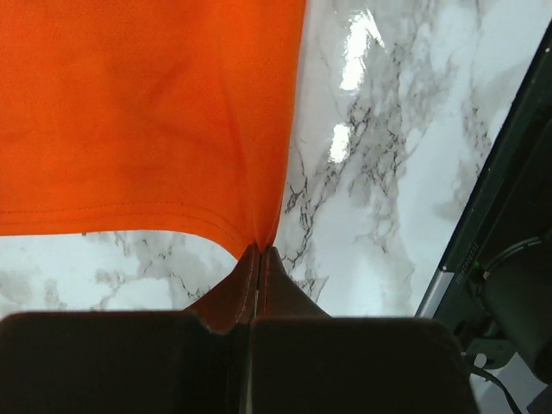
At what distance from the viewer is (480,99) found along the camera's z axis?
0.536ft

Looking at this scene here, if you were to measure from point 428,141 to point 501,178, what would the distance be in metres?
0.052

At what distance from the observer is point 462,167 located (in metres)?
0.182

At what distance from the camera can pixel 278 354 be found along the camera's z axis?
31 millimetres

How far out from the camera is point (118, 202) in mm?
183

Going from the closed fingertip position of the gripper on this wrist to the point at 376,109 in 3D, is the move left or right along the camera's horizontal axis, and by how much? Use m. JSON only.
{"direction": "right", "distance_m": 0.054}

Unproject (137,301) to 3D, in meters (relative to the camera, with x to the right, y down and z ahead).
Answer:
(-0.095, 0.061, 0.226)

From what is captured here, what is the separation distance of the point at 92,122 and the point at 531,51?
208mm

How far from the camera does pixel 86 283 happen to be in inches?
8.52

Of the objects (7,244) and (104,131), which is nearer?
(104,131)

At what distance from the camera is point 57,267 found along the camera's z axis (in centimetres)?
20.9

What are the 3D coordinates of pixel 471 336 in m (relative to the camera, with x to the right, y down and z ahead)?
(0.143, 0.093, 0.248)

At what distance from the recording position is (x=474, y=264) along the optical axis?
214 millimetres

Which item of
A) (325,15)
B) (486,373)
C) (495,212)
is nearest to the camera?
(325,15)

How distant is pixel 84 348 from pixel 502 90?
0.195m

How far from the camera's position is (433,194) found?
190mm

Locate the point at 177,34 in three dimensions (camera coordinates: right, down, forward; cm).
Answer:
(-4.3, -7.6, 14.4)

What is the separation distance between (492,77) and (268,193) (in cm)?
12.0

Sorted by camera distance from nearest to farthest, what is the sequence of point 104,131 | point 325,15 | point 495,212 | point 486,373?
point 325,15 < point 104,131 < point 495,212 < point 486,373

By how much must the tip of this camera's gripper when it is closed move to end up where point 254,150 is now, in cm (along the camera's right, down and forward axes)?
(-0.5, -4.8, 1.4)

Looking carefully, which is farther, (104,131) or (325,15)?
(104,131)

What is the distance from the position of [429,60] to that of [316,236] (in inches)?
4.25

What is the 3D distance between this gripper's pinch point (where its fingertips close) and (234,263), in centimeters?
6.7

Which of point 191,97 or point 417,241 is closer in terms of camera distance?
point 191,97

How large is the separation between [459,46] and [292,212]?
0.114 m

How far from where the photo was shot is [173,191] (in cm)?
18.1

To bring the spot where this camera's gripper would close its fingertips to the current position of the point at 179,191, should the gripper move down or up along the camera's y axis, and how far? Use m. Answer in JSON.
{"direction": "up", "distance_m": 0.029}
